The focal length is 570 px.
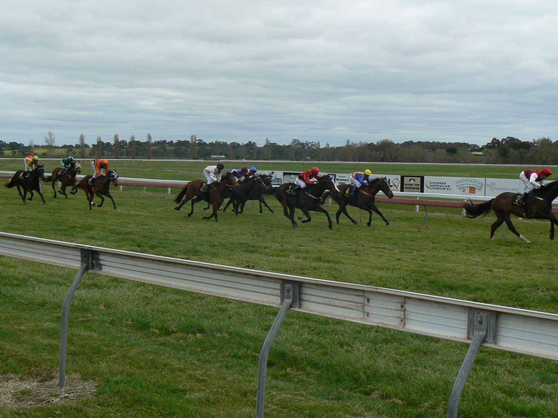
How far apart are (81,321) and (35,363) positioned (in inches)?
49.0

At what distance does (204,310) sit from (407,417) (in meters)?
2.86

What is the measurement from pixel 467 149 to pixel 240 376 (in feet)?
242

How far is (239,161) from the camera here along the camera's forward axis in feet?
214

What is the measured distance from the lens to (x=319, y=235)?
1335 centimetres

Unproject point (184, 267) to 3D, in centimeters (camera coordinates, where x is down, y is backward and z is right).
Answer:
(36, -348, -58)

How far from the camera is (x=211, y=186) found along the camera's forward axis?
16725mm

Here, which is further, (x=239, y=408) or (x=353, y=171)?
(x=353, y=171)

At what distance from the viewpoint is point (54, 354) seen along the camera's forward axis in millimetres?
4495

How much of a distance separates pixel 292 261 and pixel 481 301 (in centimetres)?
322

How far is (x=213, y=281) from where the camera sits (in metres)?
3.34

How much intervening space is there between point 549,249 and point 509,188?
8684mm

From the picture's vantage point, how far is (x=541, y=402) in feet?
12.6

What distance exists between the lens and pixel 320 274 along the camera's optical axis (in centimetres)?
819

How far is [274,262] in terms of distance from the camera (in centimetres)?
925

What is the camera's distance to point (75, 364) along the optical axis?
14.1ft

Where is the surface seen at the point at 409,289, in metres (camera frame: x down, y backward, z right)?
(1.04, -7.45, 1.69)

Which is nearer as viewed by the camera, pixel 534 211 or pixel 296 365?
pixel 296 365

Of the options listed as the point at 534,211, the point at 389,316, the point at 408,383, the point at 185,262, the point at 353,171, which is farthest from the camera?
the point at 353,171

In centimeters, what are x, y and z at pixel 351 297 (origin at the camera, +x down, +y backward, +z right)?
(45, -289, 36)

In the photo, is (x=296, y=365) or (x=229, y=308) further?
(x=229, y=308)

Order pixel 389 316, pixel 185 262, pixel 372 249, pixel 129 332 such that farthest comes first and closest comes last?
pixel 372 249
pixel 129 332
pixel 185 262
pixel 389 316

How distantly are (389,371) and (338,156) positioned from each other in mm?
66898
